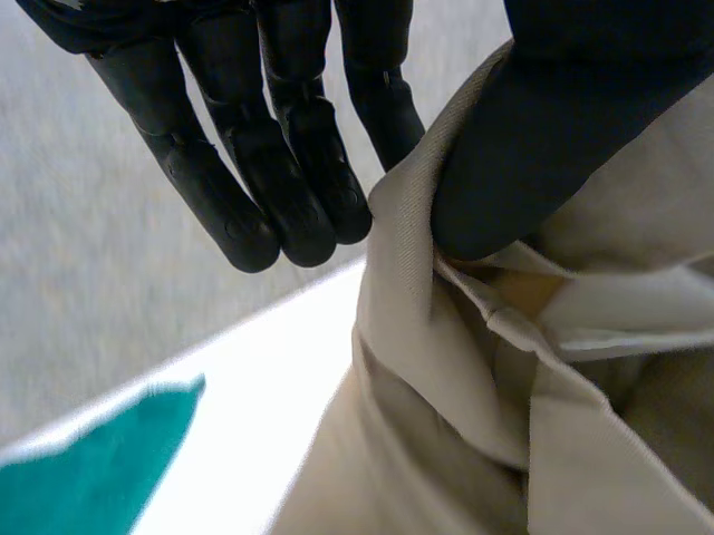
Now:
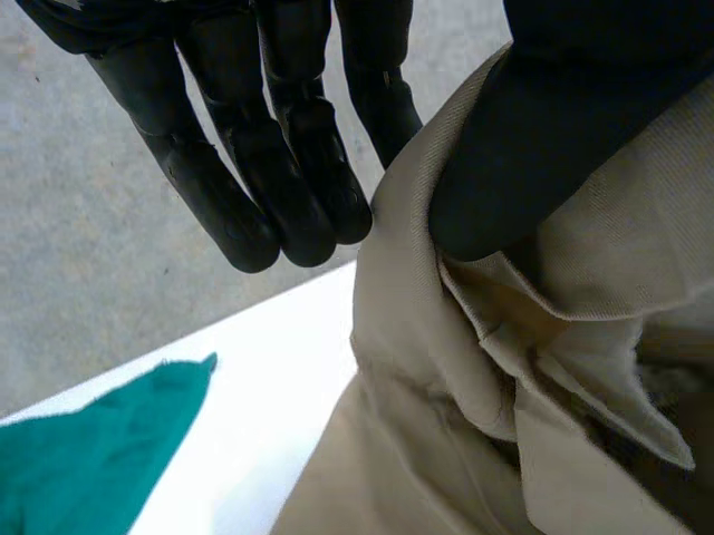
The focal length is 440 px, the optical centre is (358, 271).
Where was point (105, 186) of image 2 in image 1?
[81, 211]
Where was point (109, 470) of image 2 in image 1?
[90, 509]
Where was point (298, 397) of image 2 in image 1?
[288, 415]
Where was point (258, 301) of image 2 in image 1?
[248, 317]
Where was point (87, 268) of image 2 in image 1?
[68, 295]
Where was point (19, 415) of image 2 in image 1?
[3, 455]
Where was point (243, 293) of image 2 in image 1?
[232, 311]
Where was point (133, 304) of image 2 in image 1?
[118, 330]
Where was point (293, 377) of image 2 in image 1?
[283, 394]
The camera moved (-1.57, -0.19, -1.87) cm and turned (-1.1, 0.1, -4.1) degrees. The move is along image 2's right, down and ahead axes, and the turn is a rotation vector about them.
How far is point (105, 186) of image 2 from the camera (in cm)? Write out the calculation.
In image 1: (81, 211)
Lens distortion: small
Without the rotation = (81, 211) rotated by (1.1, -0.1, 4.1) degrees = (84, 183)
Shift in x = 84 - 105 = -21 px
Pixels from centre = 84 - 358 = -274 px
Depth = (focal length * move right - pixels from centre * move ahead) / shift = (440 * (-1.57) - (-274) * (-1.87)) / (-21) = (-690.8 - 512.38) / (-21) = -1203.18 / (-21) = 57.3 cm
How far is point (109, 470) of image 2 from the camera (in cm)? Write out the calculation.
In image 1: (90, 509)
Lens distortion: small
Without the rotation = (90, 509) rotated by (1.1, -0.1, 4.1) degrees = (76, 479)
Shift in x = 76 - 109 = -33 px
Pixels from centre = 76 - 358 = -282 px
Depth = (focal length * move right - pixels from centre * move ahead) / shift = (440 * (-1.57) - (-282) * (-1.87)) / (-33) = (-690.8 - 527.34) / (-33) = -1218.14 / (-33) = 36.9 cm
